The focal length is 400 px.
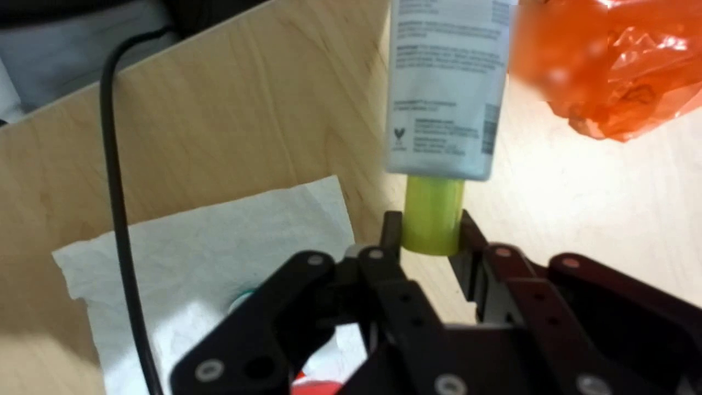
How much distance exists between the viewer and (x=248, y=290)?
0.836 feet

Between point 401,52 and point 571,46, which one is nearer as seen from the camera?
point 401,52

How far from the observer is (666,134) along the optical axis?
0.797ft

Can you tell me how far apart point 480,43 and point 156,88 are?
0.188 metres

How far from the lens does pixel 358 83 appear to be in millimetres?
238

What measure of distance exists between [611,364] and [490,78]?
0.336ft

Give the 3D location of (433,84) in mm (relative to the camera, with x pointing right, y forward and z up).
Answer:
(28, 142, 41)

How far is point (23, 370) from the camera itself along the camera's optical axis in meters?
0.262

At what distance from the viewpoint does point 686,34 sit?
0.200 meters

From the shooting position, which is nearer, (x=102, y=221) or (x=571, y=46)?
(x=571, y=46)

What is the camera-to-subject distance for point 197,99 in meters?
0.239

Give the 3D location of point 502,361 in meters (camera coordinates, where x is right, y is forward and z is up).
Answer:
(0.032, 0.086, -0.035)

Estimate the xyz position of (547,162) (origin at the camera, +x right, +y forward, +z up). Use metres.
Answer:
(0.118, 0.245, 0.022)

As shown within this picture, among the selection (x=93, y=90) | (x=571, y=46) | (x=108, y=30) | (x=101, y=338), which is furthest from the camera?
(x=108, y=30)

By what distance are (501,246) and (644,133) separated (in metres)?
0.174

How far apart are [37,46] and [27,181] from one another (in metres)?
0.698

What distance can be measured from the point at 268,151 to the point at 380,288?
0.528ft

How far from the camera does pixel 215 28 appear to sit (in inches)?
9.21

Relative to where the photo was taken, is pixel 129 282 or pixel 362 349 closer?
pixel 129 282

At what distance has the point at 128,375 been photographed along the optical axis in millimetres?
261

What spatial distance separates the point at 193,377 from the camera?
80 mm

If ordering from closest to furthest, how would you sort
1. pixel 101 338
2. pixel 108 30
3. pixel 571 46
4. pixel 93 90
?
pixel 571 46, pixel 93 90, pixel 101 338, pixel 108 30

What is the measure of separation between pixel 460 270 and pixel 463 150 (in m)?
0.049
